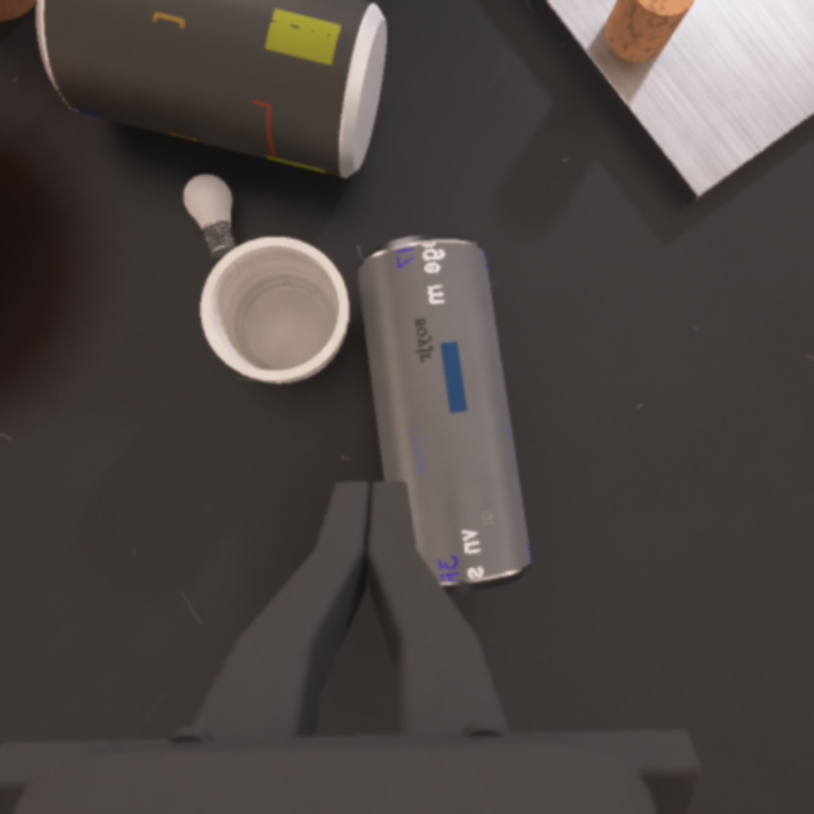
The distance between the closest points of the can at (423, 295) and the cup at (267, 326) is 0.2 inches.
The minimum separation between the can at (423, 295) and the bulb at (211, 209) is 2.2 inches.
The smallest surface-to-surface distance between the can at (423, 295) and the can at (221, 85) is 1.5 inches.
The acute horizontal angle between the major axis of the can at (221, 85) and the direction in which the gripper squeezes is 14 degrees.
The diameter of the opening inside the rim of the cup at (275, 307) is 1.9 inches.
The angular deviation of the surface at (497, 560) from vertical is 67 degrees.
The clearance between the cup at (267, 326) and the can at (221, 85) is 1.4 inches.
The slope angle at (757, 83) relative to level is 0 degrees.
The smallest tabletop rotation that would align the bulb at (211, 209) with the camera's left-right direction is 72 degrees.
